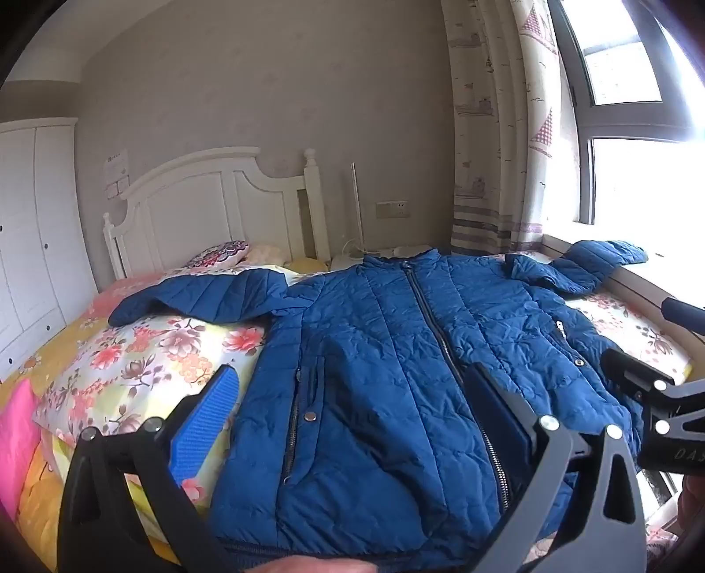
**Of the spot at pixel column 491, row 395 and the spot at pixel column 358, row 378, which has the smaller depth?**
the spot at pixel column 491, row 395

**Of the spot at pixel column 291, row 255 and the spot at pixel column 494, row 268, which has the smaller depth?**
the spot at pixel column 494, row 268

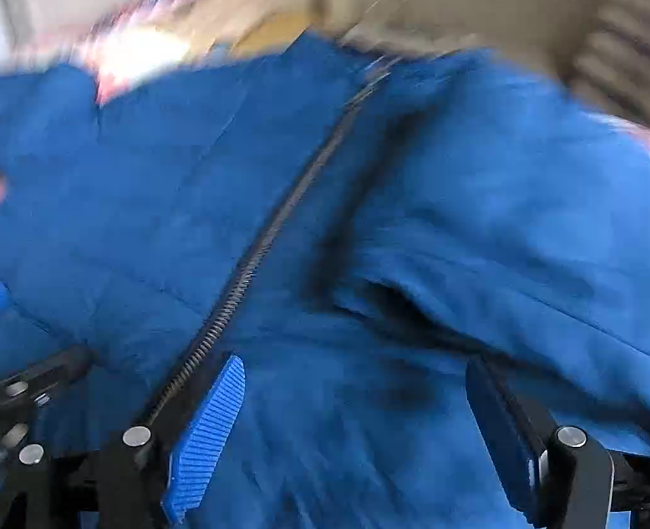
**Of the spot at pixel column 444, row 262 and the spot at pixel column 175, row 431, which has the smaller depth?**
the spot at pixel column 175, row 431

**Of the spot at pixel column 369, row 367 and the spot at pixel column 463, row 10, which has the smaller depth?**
the spot at pixel column 369, row 367

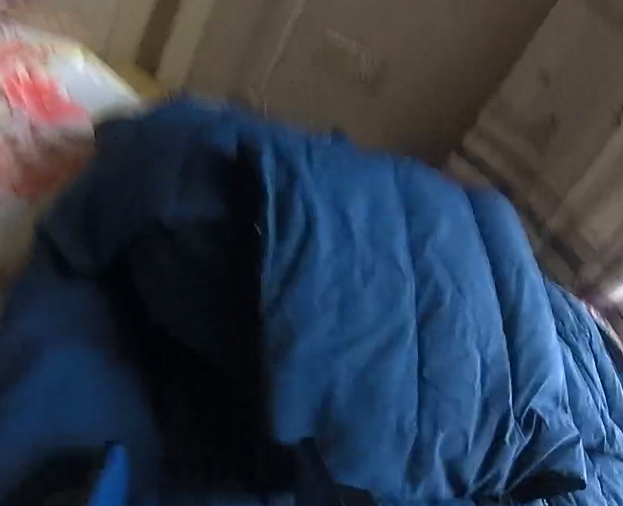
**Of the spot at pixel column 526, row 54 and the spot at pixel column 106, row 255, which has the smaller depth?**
the spot at pixel column 106, row 255

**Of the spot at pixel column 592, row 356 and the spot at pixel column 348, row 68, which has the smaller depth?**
the spot at pixel column 592, row 356

